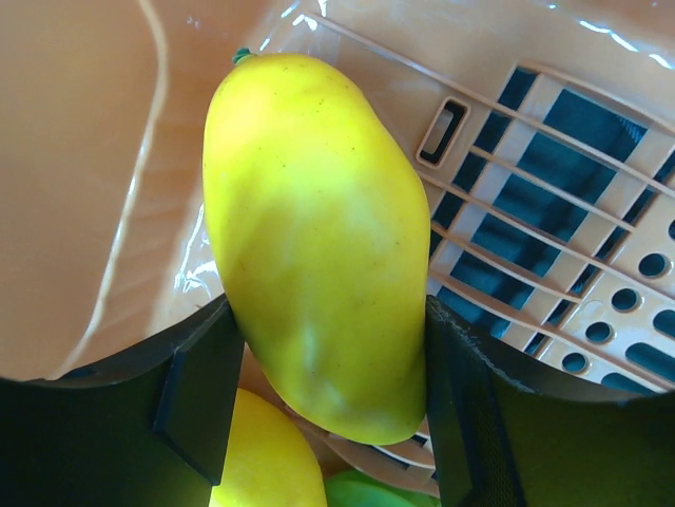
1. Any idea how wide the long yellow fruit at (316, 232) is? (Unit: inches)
2.5
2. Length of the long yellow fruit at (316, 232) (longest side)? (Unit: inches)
4.2
